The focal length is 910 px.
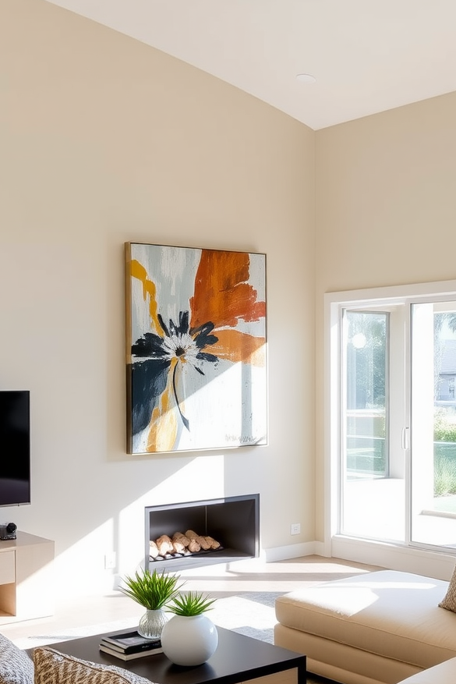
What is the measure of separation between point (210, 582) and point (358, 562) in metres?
1.31

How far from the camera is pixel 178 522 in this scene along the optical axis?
22.7 ft

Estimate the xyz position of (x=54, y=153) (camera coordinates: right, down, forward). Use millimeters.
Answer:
(-1110, -1199, 6005)

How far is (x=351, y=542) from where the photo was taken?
7.07m

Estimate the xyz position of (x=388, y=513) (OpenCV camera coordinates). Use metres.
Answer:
(1.25, 1.33, 6.98)

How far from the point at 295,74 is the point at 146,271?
1.71 metres

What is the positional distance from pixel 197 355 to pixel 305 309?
1.22 metres

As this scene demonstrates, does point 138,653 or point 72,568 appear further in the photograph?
point 72,568

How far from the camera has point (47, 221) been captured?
5953 millimetres

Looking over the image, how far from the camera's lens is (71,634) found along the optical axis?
16.7ft

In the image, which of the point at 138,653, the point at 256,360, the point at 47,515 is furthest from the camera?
the point at 256,360

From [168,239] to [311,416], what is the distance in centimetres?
194

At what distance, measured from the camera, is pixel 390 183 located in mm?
6814

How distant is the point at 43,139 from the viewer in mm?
5963

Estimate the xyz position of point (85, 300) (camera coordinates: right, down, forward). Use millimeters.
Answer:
(-938, -266, 6085)

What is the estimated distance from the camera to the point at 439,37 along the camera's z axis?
18.5ft

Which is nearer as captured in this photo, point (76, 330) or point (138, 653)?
point (138, 653)

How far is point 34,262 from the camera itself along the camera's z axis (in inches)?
232

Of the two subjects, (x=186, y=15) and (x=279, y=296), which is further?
(x=279, y=296)

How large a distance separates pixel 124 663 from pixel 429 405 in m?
3.87

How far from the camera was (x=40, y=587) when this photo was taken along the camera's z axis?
18.4ft

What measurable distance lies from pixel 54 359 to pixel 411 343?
264 cm

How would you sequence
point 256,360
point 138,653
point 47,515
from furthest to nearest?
point 256,360 > point 47,515 > point 138,653
